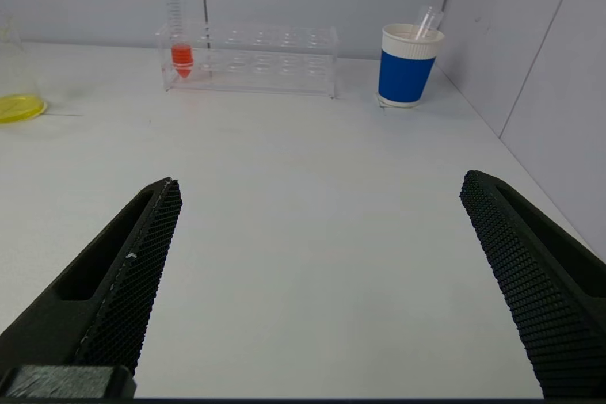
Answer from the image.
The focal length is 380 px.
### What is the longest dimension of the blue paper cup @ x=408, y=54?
4.4 in or so.

